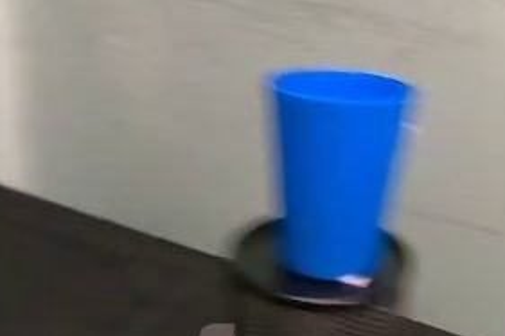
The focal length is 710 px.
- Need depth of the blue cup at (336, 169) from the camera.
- 0.285 m
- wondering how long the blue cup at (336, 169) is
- 0.097 m
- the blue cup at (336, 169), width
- 0.049 m
